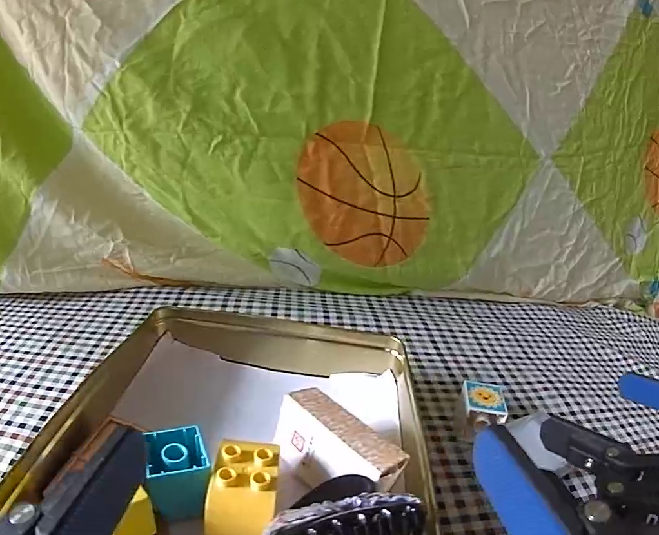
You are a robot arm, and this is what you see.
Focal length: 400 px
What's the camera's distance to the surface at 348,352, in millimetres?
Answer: about 299 millimetres
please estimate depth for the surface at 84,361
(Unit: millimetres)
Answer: about 291 millimetres
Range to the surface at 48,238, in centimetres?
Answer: about 37.3 centimetres
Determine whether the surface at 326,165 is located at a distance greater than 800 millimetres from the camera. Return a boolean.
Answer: false
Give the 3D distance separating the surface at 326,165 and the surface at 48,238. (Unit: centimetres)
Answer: about 32.9 centimetres
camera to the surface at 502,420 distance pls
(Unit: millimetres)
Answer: about 247 millimetres
